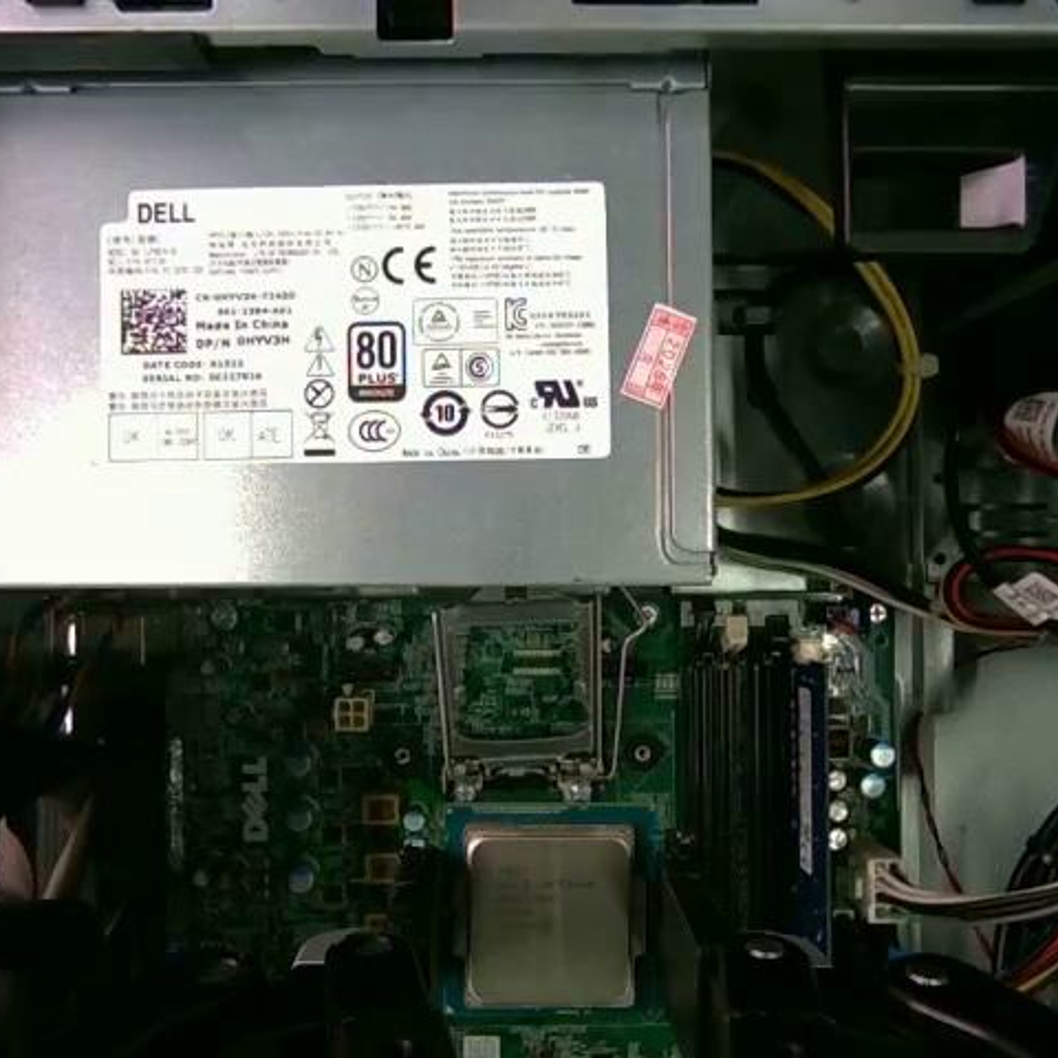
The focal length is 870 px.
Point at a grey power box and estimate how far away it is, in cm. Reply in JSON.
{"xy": [296, 329], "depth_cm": 13.3}
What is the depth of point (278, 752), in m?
0.272
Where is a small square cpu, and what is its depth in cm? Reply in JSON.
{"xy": [552, 882], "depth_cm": 15.2}
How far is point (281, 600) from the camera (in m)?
0.274
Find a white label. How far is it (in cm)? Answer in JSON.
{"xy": [408, 320], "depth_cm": 13.3}
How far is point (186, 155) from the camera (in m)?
0.133
